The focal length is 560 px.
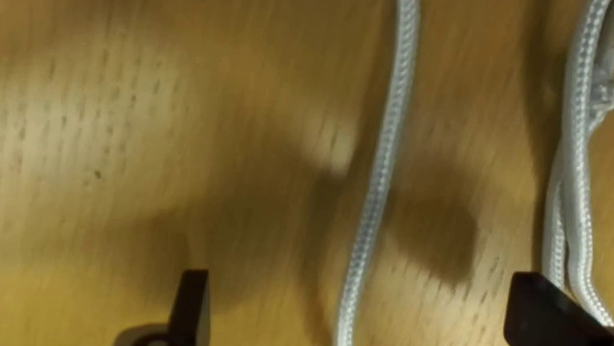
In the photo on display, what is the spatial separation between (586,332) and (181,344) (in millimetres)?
90

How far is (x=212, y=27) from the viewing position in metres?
0.147

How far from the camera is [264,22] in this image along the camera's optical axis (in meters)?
0.149

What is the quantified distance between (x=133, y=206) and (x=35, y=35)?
0.051 m

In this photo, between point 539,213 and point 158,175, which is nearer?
point 158,175

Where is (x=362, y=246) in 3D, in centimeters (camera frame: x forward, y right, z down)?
(16.8, 1.6, 2.2)

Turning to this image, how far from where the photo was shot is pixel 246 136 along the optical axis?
15.6 cm

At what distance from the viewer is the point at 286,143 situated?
0.158 m

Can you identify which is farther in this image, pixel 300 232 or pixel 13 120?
pixel 300 232

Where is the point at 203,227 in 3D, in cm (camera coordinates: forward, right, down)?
(16.0, -3.0, 1.6)

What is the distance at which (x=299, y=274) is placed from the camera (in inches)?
6.65

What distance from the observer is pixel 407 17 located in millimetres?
154

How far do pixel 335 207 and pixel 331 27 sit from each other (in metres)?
0.050

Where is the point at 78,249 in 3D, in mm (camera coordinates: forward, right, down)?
(155, -66, 22)

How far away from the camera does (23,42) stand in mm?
139

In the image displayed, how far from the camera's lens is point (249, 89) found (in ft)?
0.501

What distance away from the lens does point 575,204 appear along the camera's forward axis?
16.6 centimetres

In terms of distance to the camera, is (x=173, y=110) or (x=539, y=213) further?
(x=539, y=213)

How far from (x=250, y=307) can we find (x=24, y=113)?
0.279 feet

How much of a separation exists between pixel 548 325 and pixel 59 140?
0.134m

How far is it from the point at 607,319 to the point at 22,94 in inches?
7.48
